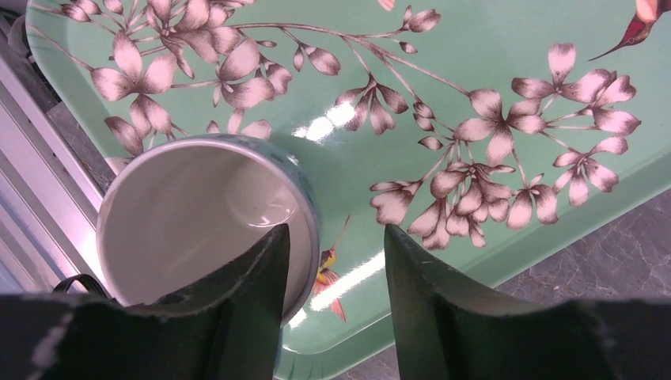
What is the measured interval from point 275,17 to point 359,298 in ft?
0.626

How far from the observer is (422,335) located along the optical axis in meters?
0.082

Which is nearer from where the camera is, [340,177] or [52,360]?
[52,360]

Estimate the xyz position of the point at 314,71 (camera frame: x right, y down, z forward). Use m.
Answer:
(-0.017, -0.075, 0.214)

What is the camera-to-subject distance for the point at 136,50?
8.50 inches

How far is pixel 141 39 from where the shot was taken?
21.5 cm

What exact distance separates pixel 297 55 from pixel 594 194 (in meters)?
0.211

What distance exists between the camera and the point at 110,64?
218 mm

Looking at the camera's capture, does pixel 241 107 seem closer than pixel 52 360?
No

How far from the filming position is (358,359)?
9.01 inches

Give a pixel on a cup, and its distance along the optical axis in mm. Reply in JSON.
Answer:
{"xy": [199, 214], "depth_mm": 168}

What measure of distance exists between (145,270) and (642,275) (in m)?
0.302

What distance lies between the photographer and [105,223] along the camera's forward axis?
117 millimetres

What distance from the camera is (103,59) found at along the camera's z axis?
0.217m

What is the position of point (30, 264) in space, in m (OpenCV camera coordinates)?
(-0.218, 0.051, 0.238)

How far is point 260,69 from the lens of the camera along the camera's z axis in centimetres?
21.5

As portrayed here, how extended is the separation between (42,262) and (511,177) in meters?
0.326

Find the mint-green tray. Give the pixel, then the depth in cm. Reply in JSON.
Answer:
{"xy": [506, 47], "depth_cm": 20.9}

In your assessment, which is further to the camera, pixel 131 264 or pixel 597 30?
pixel 597 30
